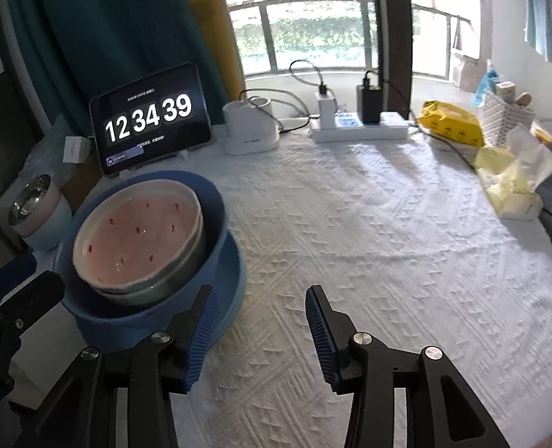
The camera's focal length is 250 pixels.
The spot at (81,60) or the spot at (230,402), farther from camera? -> The spot at (81,60).
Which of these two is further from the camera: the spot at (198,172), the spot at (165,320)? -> The spot at (198,172).
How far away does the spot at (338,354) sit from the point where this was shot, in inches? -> Roughly 2.9in.
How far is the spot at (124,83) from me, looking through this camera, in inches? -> Roughly 15.7in.
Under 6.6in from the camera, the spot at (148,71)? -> No.
